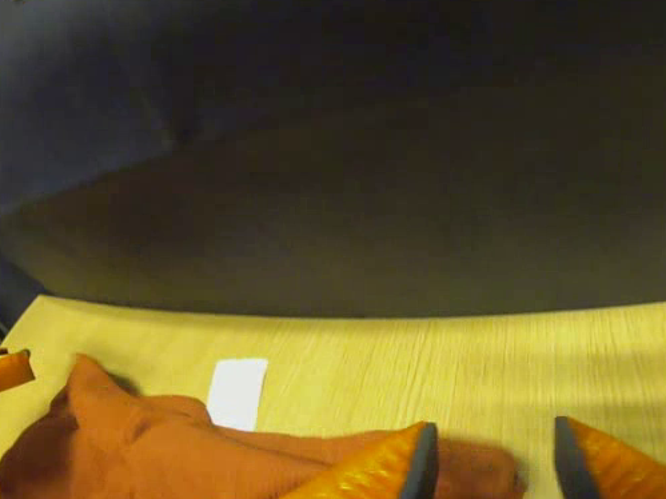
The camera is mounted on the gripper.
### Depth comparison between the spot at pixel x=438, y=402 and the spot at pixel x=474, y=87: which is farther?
spot at pixel x=438, y=402

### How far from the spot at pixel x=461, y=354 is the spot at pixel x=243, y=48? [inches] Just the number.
10.4

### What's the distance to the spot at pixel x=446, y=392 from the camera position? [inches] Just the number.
10.8

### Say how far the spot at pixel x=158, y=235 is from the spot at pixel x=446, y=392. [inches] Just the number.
10.3

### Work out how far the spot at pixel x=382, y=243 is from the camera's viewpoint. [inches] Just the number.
10.8

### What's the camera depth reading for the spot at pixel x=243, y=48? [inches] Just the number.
7.7

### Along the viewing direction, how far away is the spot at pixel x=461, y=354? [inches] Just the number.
11.6

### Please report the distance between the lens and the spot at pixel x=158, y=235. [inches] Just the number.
13.4

